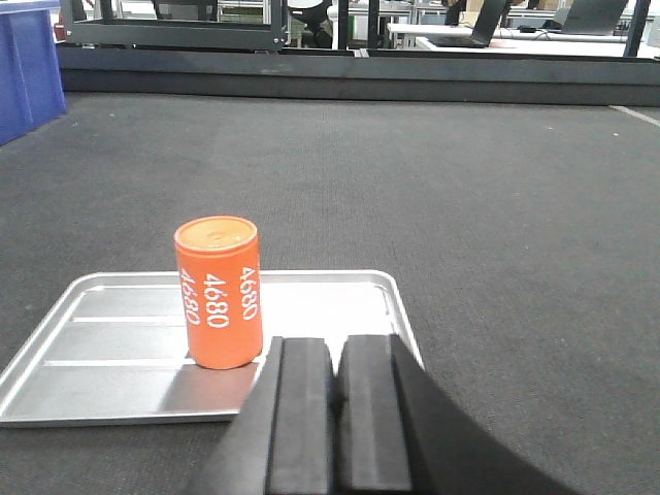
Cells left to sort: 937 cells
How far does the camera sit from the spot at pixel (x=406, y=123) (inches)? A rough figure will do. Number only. 32
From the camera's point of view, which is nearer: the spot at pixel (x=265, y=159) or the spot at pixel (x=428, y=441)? spot at pixel (x=428, y=441)
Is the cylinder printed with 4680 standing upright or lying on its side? Standing upright
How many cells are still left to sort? 937 cells
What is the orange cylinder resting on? The orange cylinder is on a shallow silver tray.
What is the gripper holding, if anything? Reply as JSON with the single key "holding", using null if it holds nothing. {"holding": null}
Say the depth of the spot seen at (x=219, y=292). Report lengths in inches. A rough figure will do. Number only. 11
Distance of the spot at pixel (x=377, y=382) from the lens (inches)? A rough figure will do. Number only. 4
